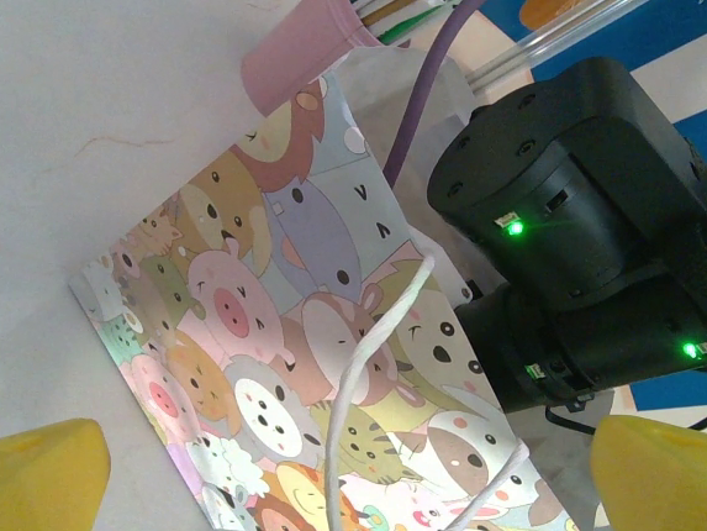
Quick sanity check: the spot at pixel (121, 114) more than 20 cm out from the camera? Yes.
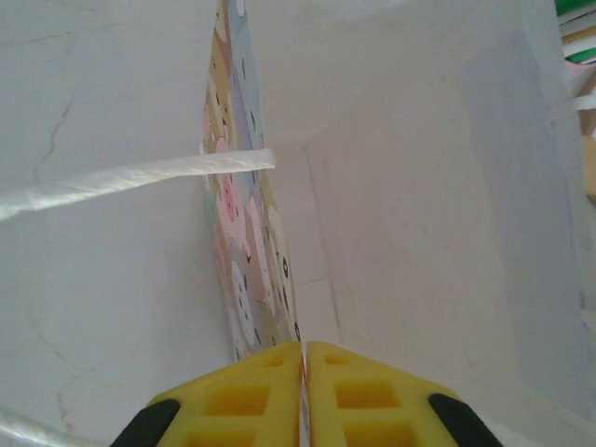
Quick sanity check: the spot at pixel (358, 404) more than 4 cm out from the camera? Yes.
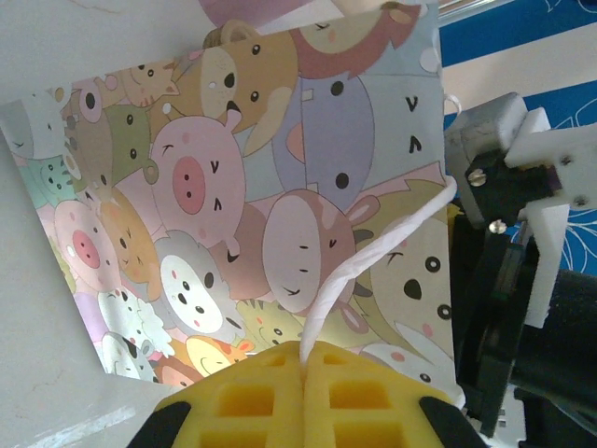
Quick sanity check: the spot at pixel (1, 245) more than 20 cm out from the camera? Yes.
